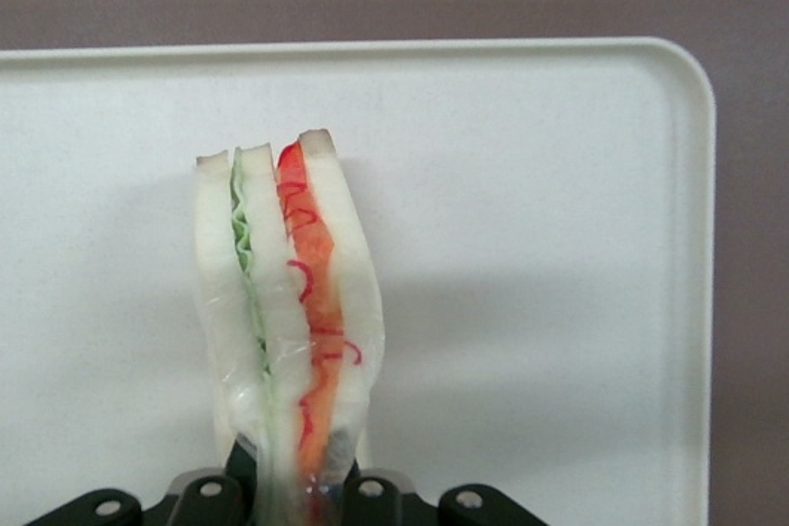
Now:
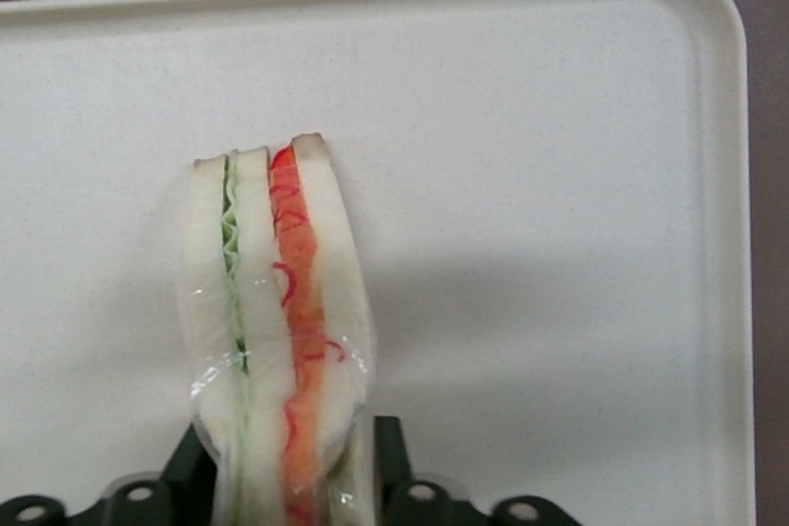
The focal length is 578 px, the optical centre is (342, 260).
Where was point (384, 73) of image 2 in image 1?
[403, 120]
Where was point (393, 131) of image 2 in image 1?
[408, 170]
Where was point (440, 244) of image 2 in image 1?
[444, 269]
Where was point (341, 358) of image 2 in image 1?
[357, 361]
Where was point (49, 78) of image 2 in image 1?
[119, 111]
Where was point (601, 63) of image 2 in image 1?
[590, 120]
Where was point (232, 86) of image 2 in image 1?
[274, 126]
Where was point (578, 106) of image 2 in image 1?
[569, 156]
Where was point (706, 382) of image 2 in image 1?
[670, 401]
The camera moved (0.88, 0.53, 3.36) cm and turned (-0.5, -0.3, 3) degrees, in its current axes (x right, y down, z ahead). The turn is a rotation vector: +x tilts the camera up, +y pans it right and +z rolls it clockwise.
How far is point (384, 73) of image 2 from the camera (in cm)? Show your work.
Match in image 1: (403, 120)
Lens distortion: small
Corrected for the turn = (403, 120) rotated by (0.5, 0.3, -3) degrees = (399, 111)
Disparity in y = 111 − 73 = 38 px
Pixels from centre = 111 − 260 = -149 px
Depth = (focal length × move down − pixels from centre × move ahead) / disparity = (578 × 0.53 − (-149) × 3.36) / 38 = (306.34 − (-500.64)) / 38 = 806.98 / 38 = 21.2 cm
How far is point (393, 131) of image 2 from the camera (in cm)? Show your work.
Match in image 1: (408, 170)
Lens distortion: small
Corrected for the turn = (408, 170) rotated by (0.5, 0.3, -3) degrees = (406, 161)
Disparity in y = 161 − 131 = 30 px
Pixels from centre = 161 − 260 = -99 px
Depth = (focal length × move down − pixels from centre × move ahead) / disparity = (578 × 0.53 − (-99) × 3.36) / 30 = (306.34 − (-332.64)) / 30 = 638.98 / 30 = 21.3 cm
